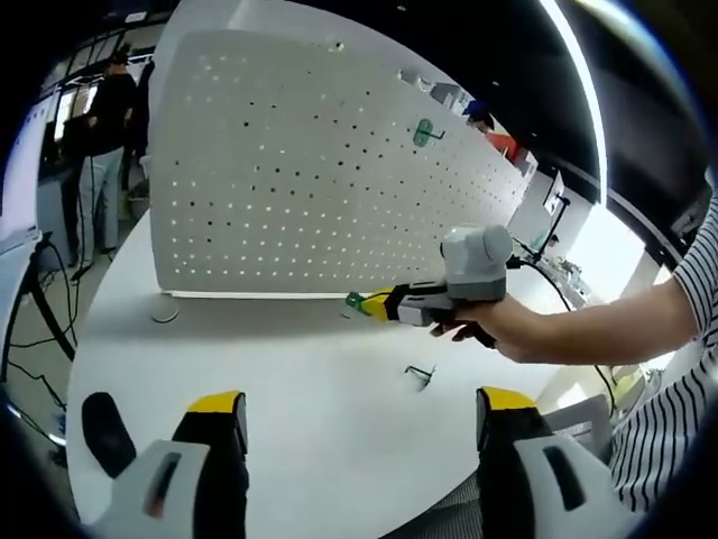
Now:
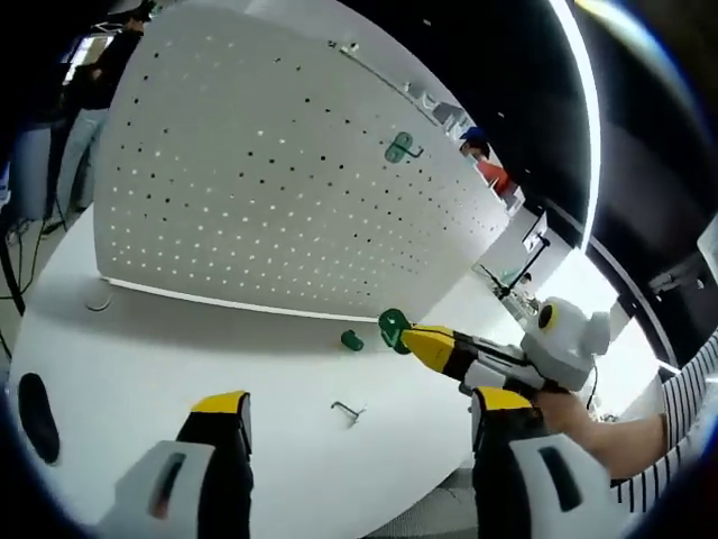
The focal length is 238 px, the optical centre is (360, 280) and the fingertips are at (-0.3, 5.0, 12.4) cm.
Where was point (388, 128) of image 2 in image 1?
[411, 117]
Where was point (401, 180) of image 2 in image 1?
[429, 160]
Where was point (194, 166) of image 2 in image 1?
[234, 173]
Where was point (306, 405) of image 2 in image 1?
[376, 374]
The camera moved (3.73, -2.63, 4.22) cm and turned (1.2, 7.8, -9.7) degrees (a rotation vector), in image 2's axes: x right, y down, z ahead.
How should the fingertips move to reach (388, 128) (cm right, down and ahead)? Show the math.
Match in image 1: (411, 117)
Lens distortion: too large to triangulate
Estimated depth ~ 23.9 cm
Right of the camera ~ 3.4 cm
Down from the camera ~ -18.1 cm
From the fingertips = (right, down, depth) - fingertips = (3.4, -18.1, 23.9) - (-0.3, 5.0, 12.4) = (3.7, -23.1, 11.5) cm
Is that point where the fingertips would close? no
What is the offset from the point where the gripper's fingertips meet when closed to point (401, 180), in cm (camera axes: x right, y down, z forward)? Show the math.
Match in image 1: (429, 160)
Lens distortion: too large to triangulate
Estimated depth ~ 29.9 cm
Right of the camera ~ 5.5 cm
Down from the camera ~ -13.6 cm
From the fingertips = (right, down, depth) - fingertips = (5.5, -13.6, 29.9) - (-0.3, 5.0, 12.4) = (5.8, -18.6, 17.5) cm
Is that point where the fingertips would close? no
